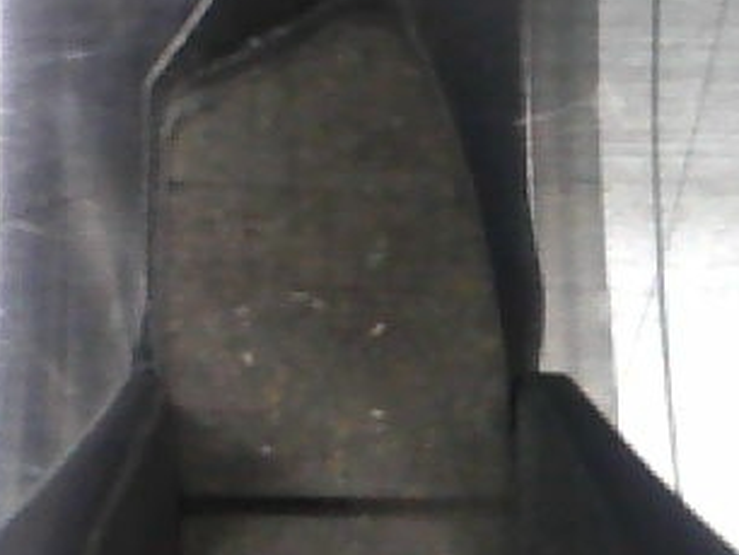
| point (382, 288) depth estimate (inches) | 4.3 |
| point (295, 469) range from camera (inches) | 4.4 |
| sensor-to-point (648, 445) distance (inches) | 5.7 |
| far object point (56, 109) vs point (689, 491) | point (689, 491) |
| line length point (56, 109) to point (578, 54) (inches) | 2.2 |
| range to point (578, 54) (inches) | 5.0 |
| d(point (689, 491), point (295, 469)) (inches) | 2.3 |
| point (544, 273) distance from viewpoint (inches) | 5.4 |
